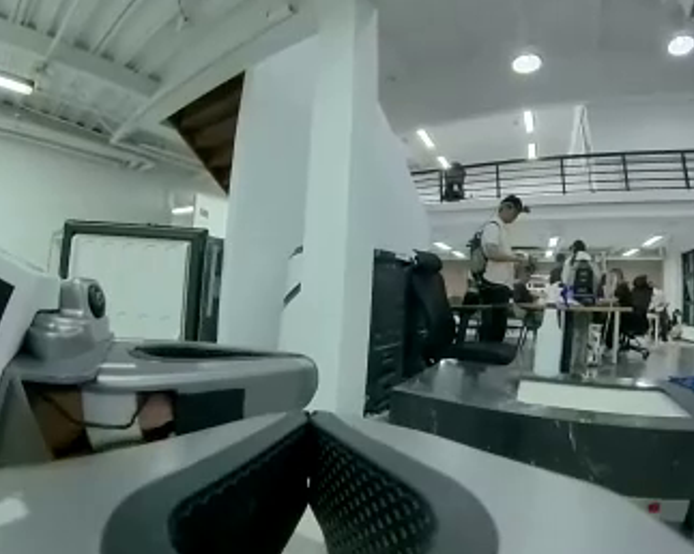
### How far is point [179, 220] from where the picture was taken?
410.8 centimetres

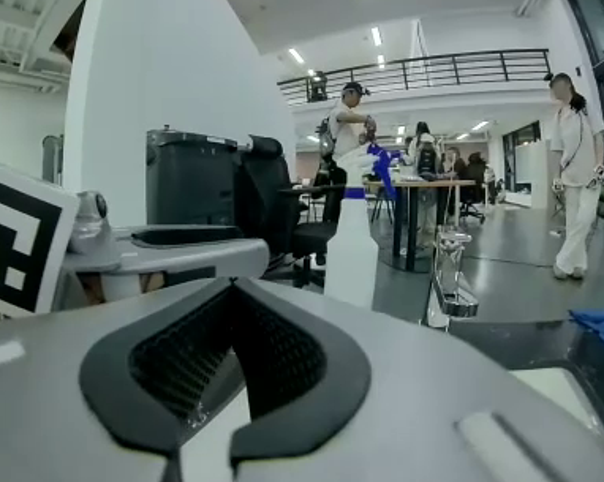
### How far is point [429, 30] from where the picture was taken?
427.0 centimetres

